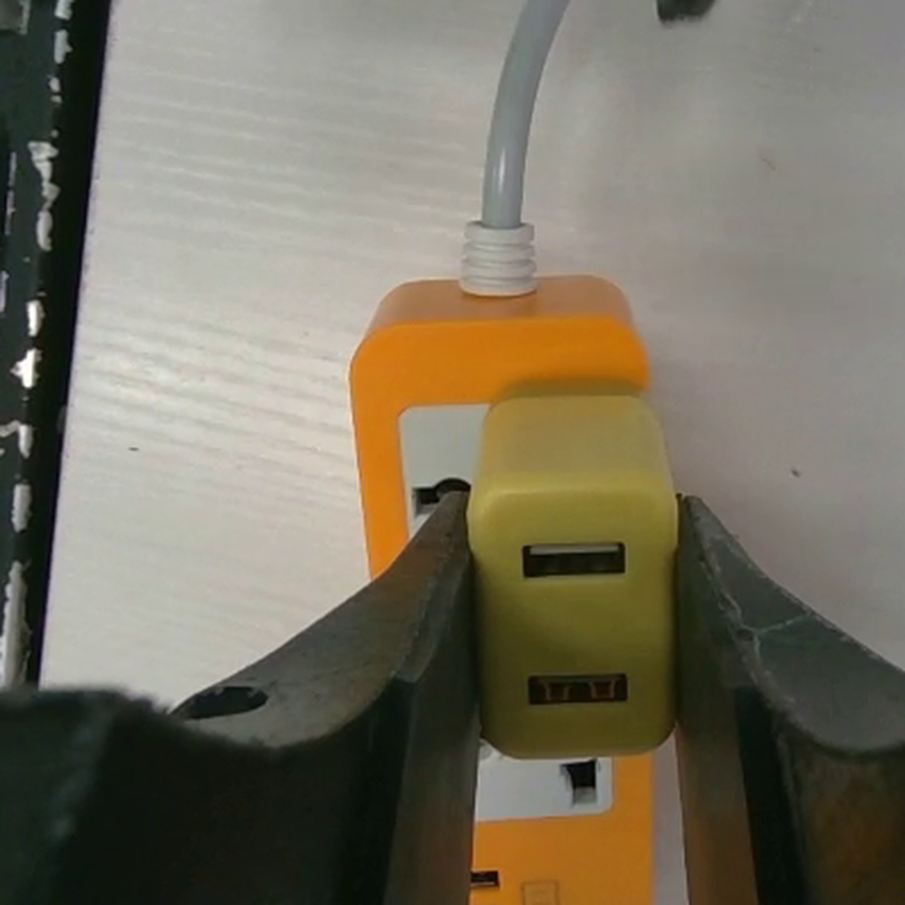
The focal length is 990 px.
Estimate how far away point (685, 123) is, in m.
0.218
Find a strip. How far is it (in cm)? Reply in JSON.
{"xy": [412, 387], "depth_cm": 15.7}
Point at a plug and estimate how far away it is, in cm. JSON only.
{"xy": [574, 569], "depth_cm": 12.0}
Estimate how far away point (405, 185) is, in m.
0.222
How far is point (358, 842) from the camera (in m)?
0.061
